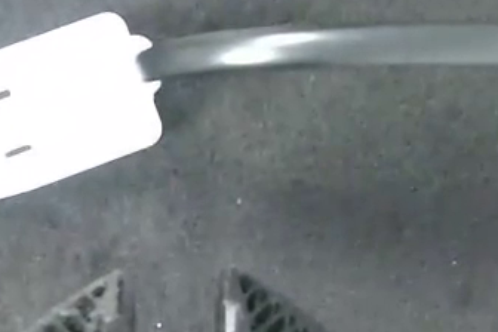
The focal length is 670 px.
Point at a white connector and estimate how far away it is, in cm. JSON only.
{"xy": [58, 104], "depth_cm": 13.8}
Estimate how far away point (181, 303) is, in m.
0.172
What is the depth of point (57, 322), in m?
0.114
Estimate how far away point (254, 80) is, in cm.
15.7
